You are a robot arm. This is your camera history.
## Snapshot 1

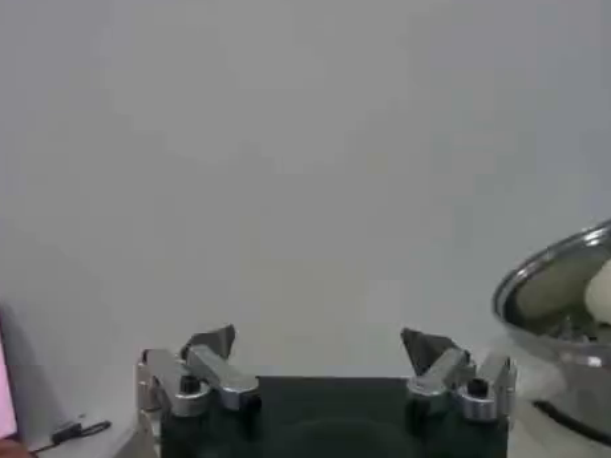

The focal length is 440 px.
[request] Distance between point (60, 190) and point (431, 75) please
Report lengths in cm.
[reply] I get 59.5cm.
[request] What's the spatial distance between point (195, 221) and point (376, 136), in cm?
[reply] Somewhere around 29.9cm.
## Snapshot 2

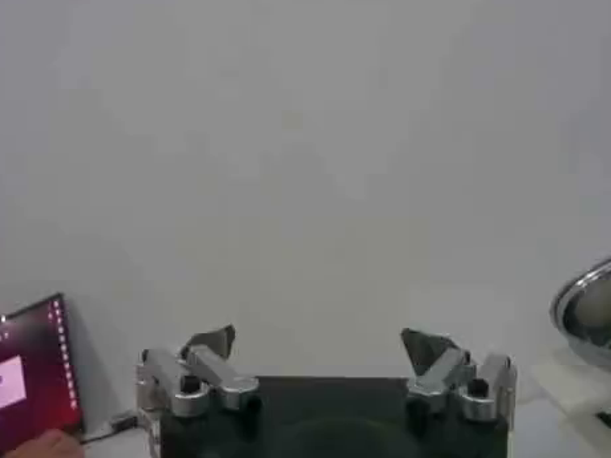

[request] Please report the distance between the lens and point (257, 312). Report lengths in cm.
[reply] Looks like 71.7cm.
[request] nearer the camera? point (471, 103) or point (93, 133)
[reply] Point (471, 103), it seems.
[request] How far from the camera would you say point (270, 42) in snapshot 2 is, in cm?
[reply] Point (270, 42) in snapshot 2 sits about 65.7cm away.
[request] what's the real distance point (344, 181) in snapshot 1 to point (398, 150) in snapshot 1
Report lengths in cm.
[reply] I get 8.8cm.
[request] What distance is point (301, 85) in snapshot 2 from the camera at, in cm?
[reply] Around 65.5cm.
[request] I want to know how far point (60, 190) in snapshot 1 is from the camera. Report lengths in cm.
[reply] Roughly 69.7cm.
